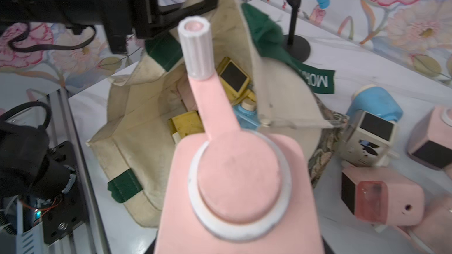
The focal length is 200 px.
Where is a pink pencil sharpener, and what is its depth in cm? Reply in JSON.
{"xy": [383, 198], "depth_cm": 25.8}
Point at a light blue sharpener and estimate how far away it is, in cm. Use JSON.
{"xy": [371, 99], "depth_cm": 33.5}
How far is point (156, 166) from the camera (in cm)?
35.7
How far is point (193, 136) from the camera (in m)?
0.08
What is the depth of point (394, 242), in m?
0.28
